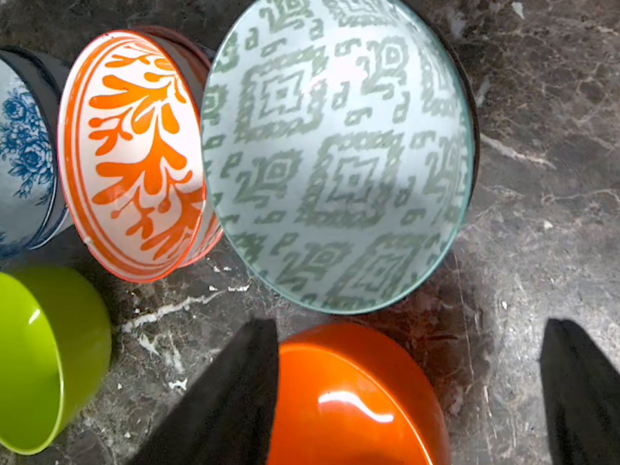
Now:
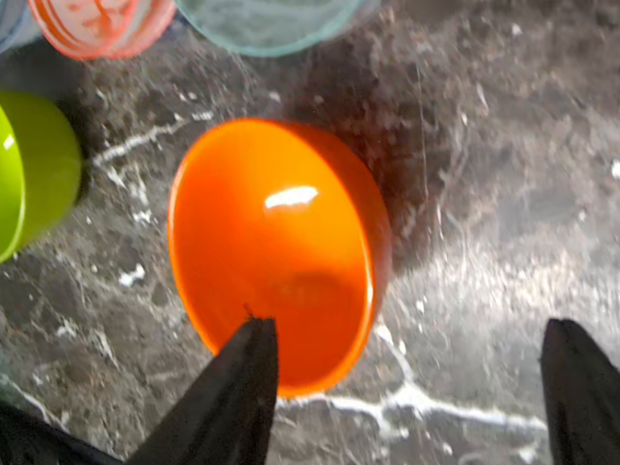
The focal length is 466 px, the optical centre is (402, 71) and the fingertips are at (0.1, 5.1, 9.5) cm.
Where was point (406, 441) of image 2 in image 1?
out of view
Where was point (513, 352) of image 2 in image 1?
out of view
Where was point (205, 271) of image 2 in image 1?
out of view
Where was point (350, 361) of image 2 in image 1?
out of view
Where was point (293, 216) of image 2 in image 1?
[346, 410]
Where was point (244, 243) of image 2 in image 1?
[302, 436]
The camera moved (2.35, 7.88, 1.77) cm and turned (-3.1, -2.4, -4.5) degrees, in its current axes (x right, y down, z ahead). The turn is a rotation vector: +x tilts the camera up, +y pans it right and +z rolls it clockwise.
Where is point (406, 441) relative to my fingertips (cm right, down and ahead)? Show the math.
Same point in image 1: out of view, so can't triangulate
Depth ≈ 24.3 cm
Right of the camera ≈ 0.2 cm
Down from the camera ≈ 18.0 cm
Offset = (right, down, depth) - fingertips = (0.2, 18.0, 24.3) - (0.1, 5.1, 9.5) = (0.1, 12.9, 14.8) cm
Would the fingertips close on that exact spot? no
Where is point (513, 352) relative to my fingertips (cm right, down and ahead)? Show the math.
Same point in image 1: out of view, so can't triangulate
Depth ≈ 21.5 cm
Right of the camera ≈ 5.1 cm
Down from the camera ≈ 12.0 cm
Offset = (right, down, depth) - fingertips = (5.1, 12.0, 21.5) - (0.1, 5.1, 9.5) = (5.0, 6.9, 12.0) cm
Would the fingertips close on that exact spot? no
